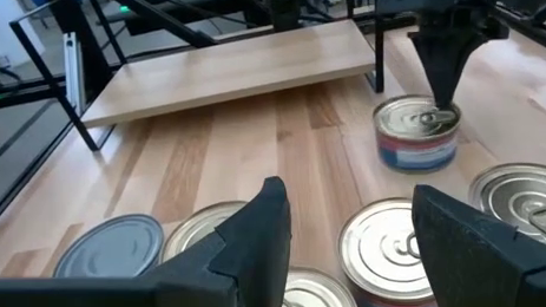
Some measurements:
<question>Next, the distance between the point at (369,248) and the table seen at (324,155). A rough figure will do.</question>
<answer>177 millimeters.</answer>
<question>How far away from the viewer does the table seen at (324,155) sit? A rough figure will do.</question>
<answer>419 millimeters.</answer>
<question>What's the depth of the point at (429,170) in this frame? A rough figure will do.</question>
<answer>358 millimeters.</answer>
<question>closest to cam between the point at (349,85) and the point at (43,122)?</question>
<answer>The point at (349,85).</answer>
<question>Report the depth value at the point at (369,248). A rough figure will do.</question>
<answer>253 millimeters.</answer>
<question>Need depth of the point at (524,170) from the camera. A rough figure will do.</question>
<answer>271 millimeters.</answer>
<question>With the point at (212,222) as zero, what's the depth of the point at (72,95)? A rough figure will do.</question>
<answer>344 millimeters.</answer>
